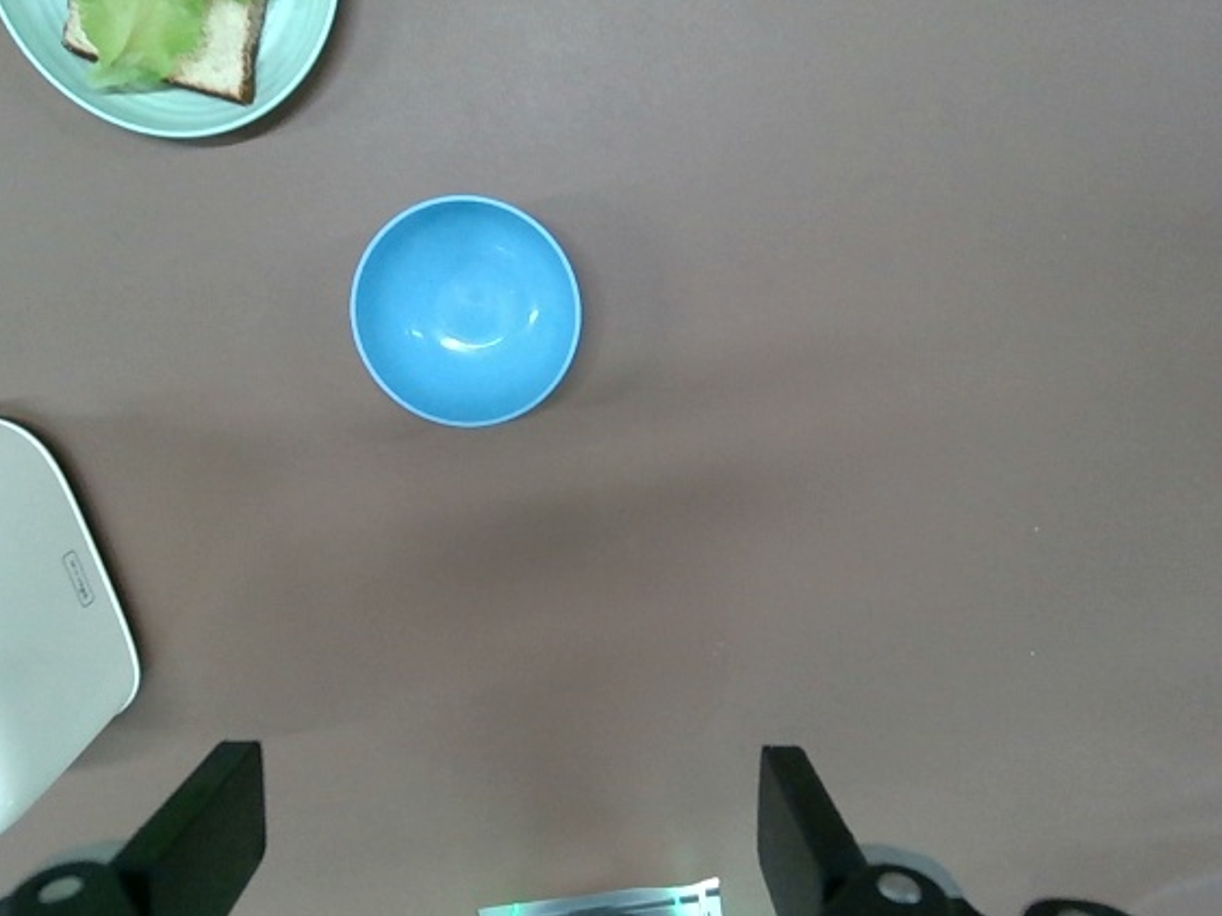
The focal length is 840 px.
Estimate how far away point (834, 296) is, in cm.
53.9
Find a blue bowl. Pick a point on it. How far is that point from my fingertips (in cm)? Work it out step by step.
Where the fingertips would meet: at (516, 763), depth ≈ 16.4 cm
Blue bowl: at (463, 296), depth ≈ 52.3 cm
Ahead = object depth - fingertip depth = 52.3 - 16.4 = 35.9 cm
Right of the fingertips ≈ -5.5 cm
Down from the fingertips ≈ -15.5 cm
Straight-line distance = √(ahead² + right² + down²) = √(35.9² + (-5.5)² + (-15.5)²) = 39.5 cm
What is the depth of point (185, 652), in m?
0.607
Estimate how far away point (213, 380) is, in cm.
55.1
